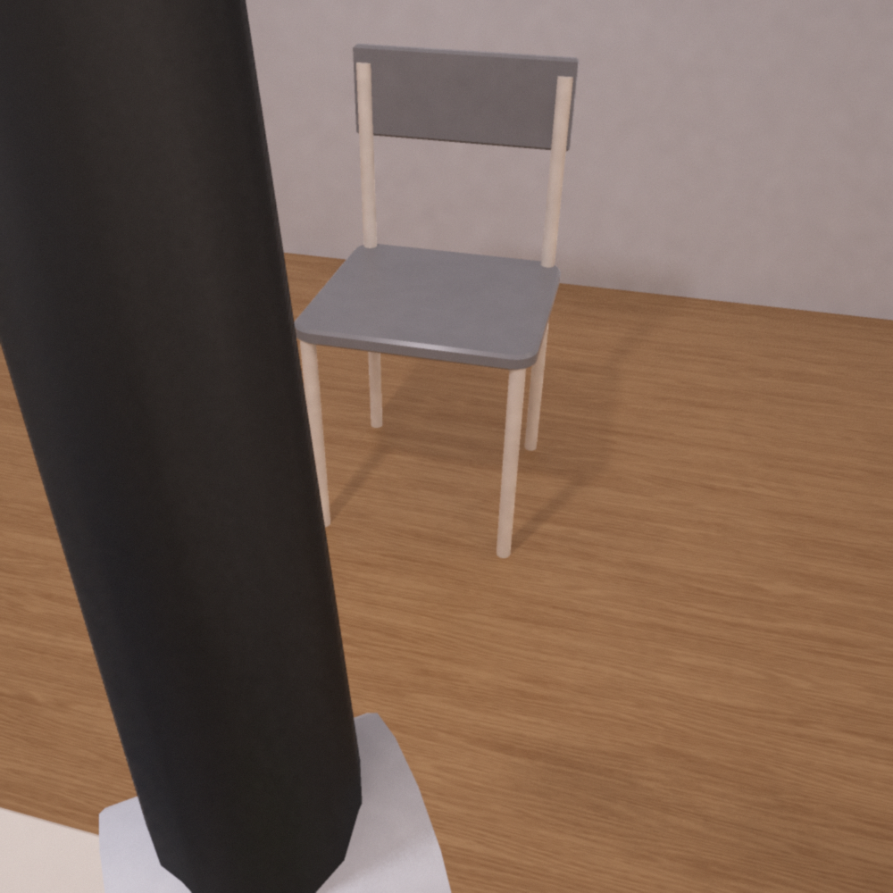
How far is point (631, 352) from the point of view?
7.748ft

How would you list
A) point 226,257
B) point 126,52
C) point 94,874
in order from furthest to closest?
1. point 94,874
2. point 226,257
3. point 126,52

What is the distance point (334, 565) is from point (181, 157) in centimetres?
148.8

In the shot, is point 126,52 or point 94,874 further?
point 94,874

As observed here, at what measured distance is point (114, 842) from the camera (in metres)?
0.280

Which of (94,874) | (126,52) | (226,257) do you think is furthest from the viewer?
(94,874)

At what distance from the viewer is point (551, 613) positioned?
153.7 cm

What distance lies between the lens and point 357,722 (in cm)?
32.9

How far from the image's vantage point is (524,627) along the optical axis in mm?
1509

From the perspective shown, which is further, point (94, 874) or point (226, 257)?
point (94, 874)

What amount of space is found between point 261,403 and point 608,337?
7.555ft

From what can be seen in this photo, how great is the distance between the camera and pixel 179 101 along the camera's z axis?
7.05 inches

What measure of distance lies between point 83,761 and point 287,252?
200.0cm

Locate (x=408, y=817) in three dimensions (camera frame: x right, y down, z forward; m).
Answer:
(-0.013, 0.131, 0.293)

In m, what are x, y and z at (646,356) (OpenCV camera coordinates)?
(0.565, -0.253, 2.342)

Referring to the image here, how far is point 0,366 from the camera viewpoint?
7.320 ft

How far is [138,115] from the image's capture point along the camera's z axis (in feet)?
0.572

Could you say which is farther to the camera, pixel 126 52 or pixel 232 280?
pixel 232 280

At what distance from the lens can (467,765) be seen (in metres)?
1.277

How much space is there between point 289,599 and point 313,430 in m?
1.365

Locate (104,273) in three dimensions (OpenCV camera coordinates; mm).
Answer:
(-76, -38, 183)

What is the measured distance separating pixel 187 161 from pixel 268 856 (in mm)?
207

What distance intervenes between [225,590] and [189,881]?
112 millimetres
